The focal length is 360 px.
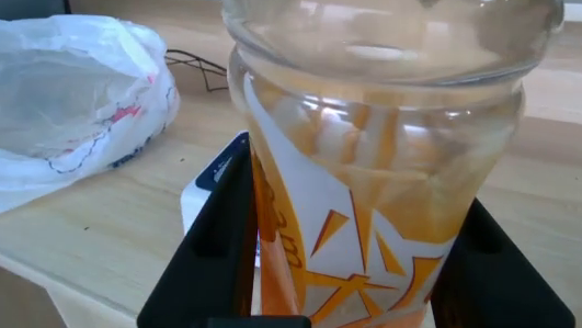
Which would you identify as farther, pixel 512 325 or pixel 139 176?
pixel 139 176

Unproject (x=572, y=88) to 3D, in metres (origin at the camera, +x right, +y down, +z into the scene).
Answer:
(0.365, -0.098, 0.442)

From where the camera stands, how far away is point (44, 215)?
1.238 ft

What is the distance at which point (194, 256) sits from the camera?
79 mm

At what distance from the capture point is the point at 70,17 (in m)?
0.523

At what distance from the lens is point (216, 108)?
0.580 m

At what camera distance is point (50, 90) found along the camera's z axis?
552mm

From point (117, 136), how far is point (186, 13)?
373 millimetres

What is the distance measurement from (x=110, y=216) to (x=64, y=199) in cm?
7.2

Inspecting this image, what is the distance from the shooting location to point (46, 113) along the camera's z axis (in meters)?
0.543

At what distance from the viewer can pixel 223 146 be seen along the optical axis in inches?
18.70

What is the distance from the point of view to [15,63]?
497 millimetres

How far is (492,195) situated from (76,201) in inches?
17.35

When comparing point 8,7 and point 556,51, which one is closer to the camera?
point 556,51

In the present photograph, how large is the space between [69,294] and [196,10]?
0.548m

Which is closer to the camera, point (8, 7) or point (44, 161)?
point (44, 161)

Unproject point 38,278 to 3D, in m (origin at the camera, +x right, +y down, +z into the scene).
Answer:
(-0.216, 0.098, 0.315)
